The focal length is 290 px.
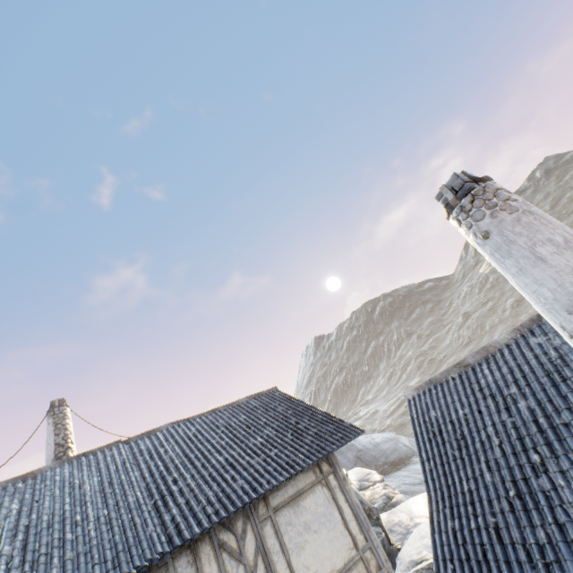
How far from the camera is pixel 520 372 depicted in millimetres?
5652

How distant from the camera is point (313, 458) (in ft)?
24.7

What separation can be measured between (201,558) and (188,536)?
0.84 meters

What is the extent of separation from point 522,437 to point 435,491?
225cm

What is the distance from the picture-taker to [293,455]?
780 cm

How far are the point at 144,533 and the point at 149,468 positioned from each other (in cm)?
215

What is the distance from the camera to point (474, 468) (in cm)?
569

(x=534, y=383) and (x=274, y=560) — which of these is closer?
(x=534, y=383)

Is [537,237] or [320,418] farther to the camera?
[320,418]

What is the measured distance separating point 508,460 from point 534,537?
110cm

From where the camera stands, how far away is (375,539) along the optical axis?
7.50m

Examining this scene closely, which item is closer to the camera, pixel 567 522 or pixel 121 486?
pixel 567 522

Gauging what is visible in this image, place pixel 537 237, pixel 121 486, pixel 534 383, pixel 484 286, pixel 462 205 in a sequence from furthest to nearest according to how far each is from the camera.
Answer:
1. pixel 484 286
2. pixel 121 486
3. pixel 534 383
4. pixel 462 205
5. pixel 537 237

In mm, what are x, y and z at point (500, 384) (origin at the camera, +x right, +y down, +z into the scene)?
(4449, 2042, 5969)

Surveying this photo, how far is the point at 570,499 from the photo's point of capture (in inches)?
166

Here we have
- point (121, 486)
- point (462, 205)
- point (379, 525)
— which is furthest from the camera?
point (379, 525)

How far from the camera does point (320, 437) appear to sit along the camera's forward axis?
8570 millimetres

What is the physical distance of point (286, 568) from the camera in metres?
6.29

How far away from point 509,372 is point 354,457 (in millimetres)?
30413

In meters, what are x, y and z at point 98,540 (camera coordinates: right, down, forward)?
(-3.58, 4.85, 5.47)

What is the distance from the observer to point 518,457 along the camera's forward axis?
509cm

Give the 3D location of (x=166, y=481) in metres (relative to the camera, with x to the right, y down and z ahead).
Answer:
(-2.95, 4.77, 7.02)

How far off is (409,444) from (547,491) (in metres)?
36.2
